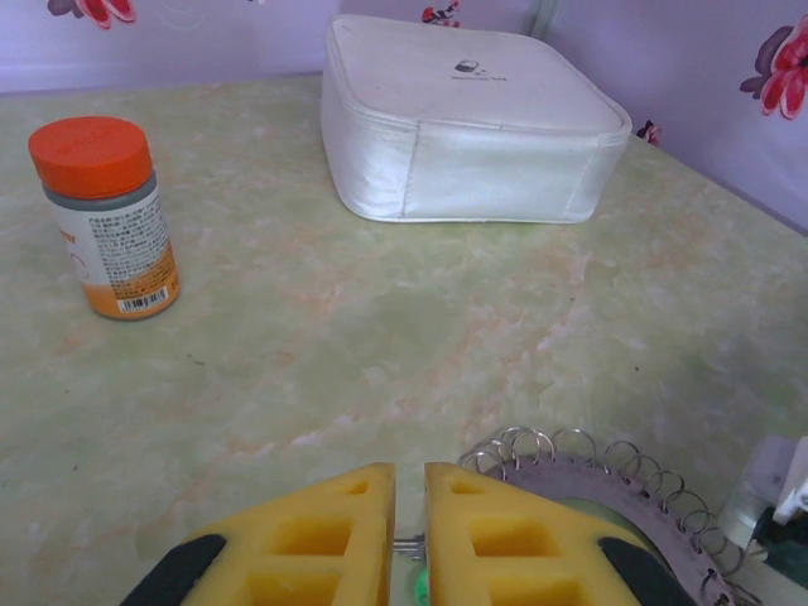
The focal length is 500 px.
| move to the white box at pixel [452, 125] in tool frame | 29 millimeters right / 8 millimeters up / 319 millimeters forward |
